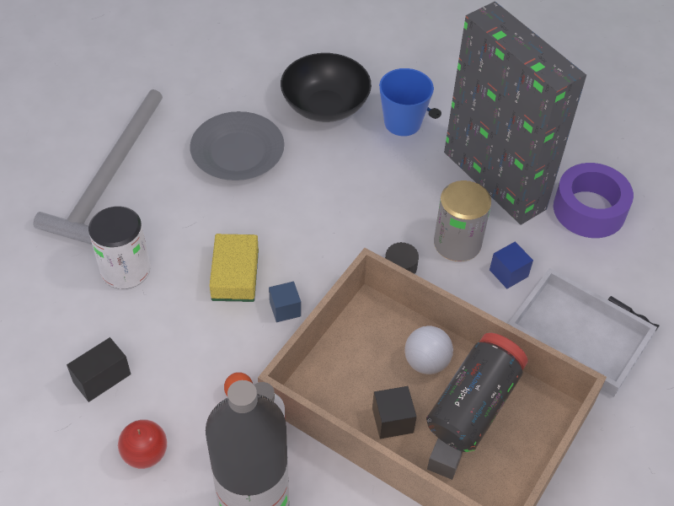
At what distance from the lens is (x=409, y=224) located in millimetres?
1564

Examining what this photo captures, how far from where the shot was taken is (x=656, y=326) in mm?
1450

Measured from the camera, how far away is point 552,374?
1.37 meters

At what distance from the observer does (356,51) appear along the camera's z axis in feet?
5.92

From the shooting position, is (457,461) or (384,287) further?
(384,287)

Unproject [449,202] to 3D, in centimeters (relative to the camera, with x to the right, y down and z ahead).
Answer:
(16.3, -7.3, 144.9)

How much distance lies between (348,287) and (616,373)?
39.6 cm

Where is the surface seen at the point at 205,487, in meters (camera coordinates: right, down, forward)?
(-0.170, 0.303, 1.293)

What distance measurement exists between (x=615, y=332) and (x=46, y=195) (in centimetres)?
89.8

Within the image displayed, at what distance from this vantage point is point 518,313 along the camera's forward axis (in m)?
1.44

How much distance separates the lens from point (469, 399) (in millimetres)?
1246

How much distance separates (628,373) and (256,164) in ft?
2.18

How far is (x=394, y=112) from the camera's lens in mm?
1628

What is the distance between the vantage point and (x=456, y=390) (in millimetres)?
1259

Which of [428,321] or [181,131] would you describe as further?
[181,131]

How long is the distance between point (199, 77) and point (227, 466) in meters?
0.88

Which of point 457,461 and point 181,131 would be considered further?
point 181,131
